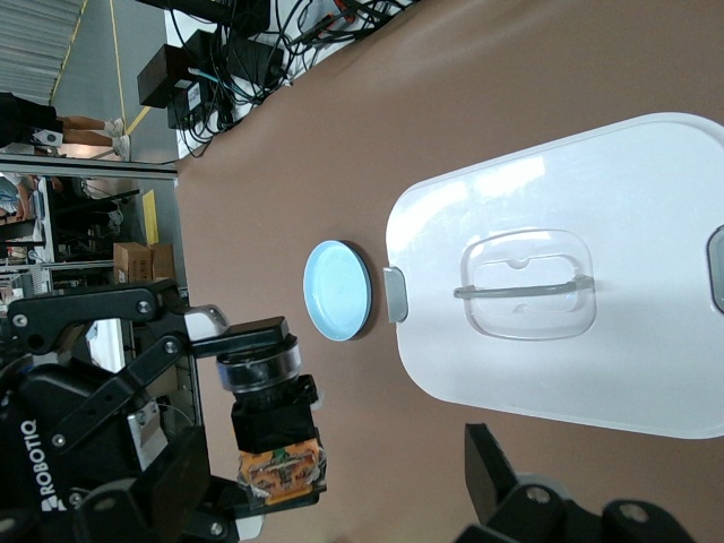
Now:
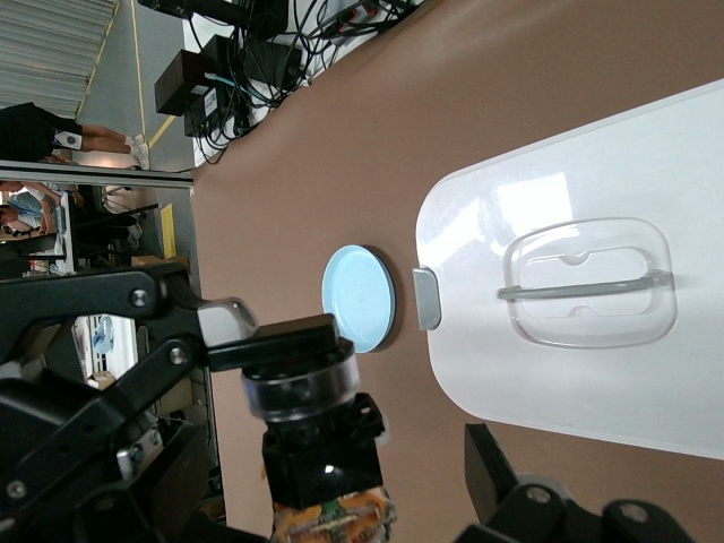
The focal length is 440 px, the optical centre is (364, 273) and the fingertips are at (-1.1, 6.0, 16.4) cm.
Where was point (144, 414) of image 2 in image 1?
[146, 390]
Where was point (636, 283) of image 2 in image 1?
[563, 287]
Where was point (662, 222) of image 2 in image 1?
[586, 235]
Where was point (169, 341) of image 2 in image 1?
[164, 337]
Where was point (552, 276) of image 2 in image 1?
[500, 278]
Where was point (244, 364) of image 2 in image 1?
[218, 353]
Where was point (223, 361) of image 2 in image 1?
[203, 351]
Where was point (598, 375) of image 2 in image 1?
[537, 362]
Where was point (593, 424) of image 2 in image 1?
[532, 404]
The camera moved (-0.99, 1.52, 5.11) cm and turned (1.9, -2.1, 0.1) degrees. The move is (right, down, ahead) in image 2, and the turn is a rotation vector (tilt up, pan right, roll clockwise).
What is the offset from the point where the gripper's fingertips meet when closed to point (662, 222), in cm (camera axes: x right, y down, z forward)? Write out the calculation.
Same point in image 1: (586, 235)
Lens distortion: small
Without the rotation = (586, 235) rotated by (-1.9, 2.1, -0.1) degrees = (606, 249)
Disparity in x = 606 − 662 = -56 px
Pixels from centre = 606 − 364 = 242 px
Depth = (focal length × move right − pixels from centre × move ahead) / disparity = (440 × (-0.99) − 242 × 5.11) / (-56) = (-435.6 − 1236.62) / (-56) = -1672.22 / (-56) = 29.9 cm
Right of the camera ≈ 20.5 cm
Down from the camera ≈ -3.5 cm
Offset = (right, down, depth) − fingertips = (20.5, -3.5, 29.9) − (-1.1, 6.0, 16.4) = (21.6, -9.5, 13.5) cm
Would the fingertips close on that exact spot? no
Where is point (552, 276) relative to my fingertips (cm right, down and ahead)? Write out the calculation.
Same point in image 1: (500, 278)
Lens distortion: small
Without the rotation = (500, 278) rotated by (-1.9, 2.1, -0.1) degrees = (518, 293)
Disparity in x = 518 − 552 = -34 px
Pixels from centre = 518 − 364 = 154 px
Depth = (focal length × move right − pixels from centre × move ahead) / disparity = (440 × (-0.99) − 154 × 5.11) / (-34) = (-435.6 − 786.94) / (-34) = -1222.54 / (-34) = 36.0 cm
Right of the camera = (x − centre x) × depth / focal length = (552 − 364) × 36.0 / 440 = 15.4 cm
Down from the camera = (y − centre y) × depth / focal length = (276 − 273) × 36.0 / 440 = 0.2 cm
Offset = (right, down, depth) − fingertips = (15.4, 0.2, 36.0) − (-1.1, 6.0, 16.4) = (16.5, -5.8, 19.6) cm
Would the fingertips close on that exact spot? no
